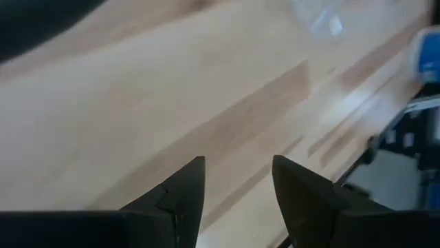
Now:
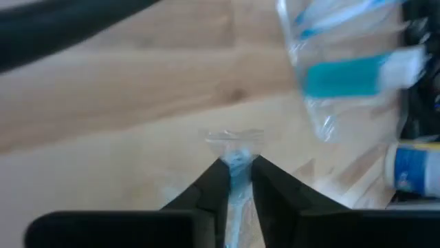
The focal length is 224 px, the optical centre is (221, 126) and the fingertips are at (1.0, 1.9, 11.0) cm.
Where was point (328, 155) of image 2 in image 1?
[327, 54]
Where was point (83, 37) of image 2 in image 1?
out of view
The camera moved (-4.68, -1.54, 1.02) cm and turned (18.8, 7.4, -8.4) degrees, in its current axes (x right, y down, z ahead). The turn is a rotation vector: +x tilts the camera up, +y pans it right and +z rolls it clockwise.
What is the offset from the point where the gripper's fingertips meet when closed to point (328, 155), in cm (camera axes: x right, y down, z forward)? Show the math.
Same point in image 1: (327, 54)
Lens distortion: small
Without the rotation = (327, 54) rotated by (-18.8, -7.4, 8.4) degrees = (294, 144)
Shift in x = 294 - 328 = -34 px
Pixels from centre = 294 - 221 = 73 px
Depth = (focal length * move right - pixels from centre * move ahead) / shift = (224 * (-4.68) - 73 * 1.02) / (-34) = (-1048.32 - 74.46) / (-34) = -1122.78 / (-34) = 33.0 cm
Right of the camera ≈ 16.0 cm
Down from the camera ≈ 4.3 cm
From the fingertips = (right, down, depth) - fingertips = (16.0, 4.3, 33.0) - (1.0, 1.9, 11.0) = (15.0, 2.4, 22.0) cm
Between the fingers? no
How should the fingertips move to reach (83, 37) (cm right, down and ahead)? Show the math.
Same point in image 1: out of view, so can't triangulate
Estimated depth ≈ 11.6 cm
Right of the camera ≈ -7.3 cm
Down from the camera ≈ -4.6 cm
From the fingertips = (right, down, depth) - fingertips = (-7.3, -4.6, 11.6) - (1.0, 1.9, 11.0) = (-8.3, -6.5, 0.6) cm
Between the fingers? no
